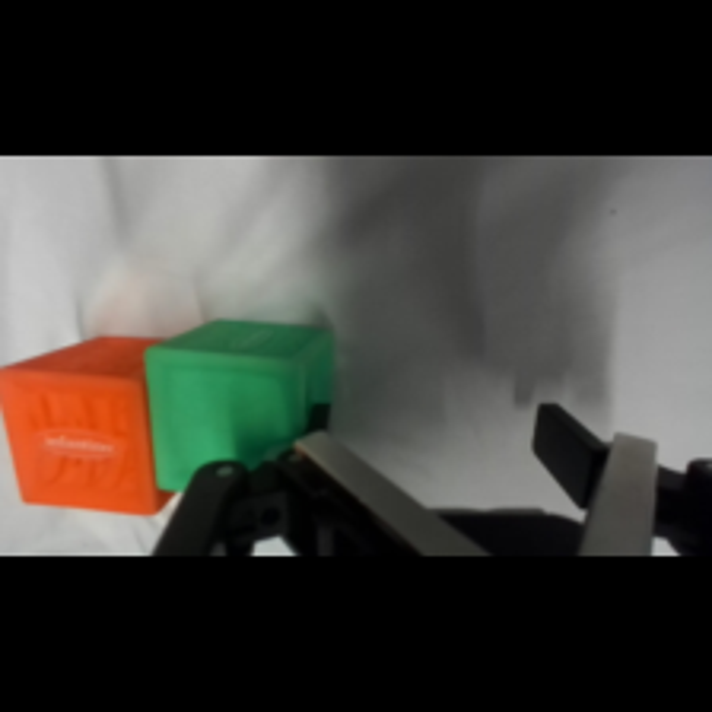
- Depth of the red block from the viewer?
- ~5 in.
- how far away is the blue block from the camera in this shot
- Can't see any blue block.
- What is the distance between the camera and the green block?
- ~5 in.
